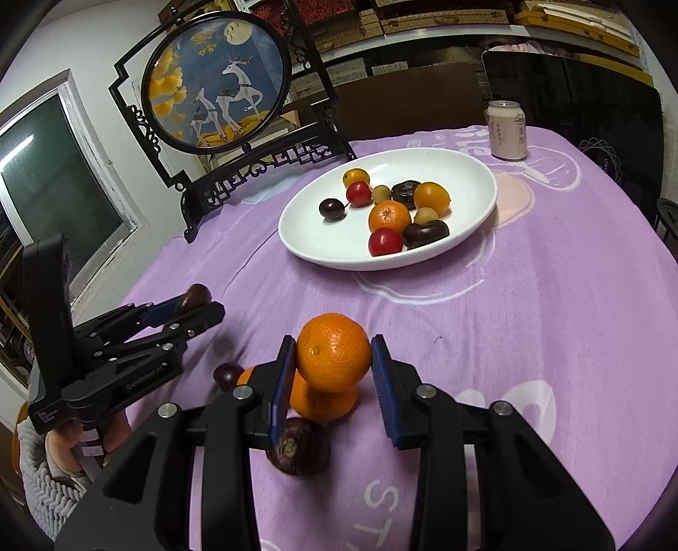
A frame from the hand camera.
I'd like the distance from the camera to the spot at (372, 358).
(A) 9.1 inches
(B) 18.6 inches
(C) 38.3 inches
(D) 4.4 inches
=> (D)
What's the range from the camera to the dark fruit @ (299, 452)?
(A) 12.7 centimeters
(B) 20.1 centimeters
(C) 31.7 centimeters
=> (A)
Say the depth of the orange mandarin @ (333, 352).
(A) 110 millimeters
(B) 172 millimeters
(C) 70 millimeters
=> (A)
